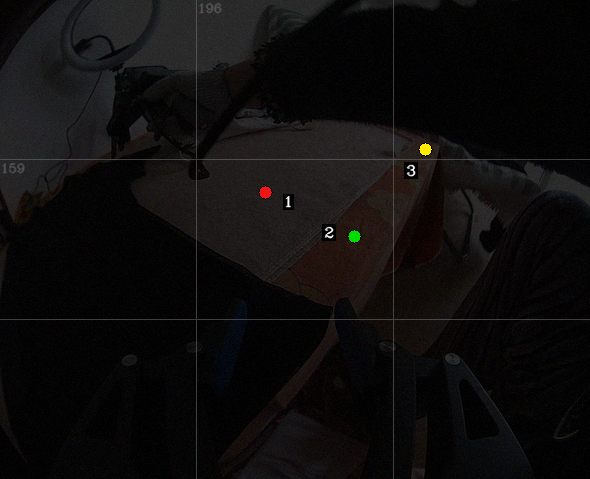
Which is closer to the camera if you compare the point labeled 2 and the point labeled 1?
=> The point labeled 2
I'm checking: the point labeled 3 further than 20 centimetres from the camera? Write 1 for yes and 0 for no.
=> 1
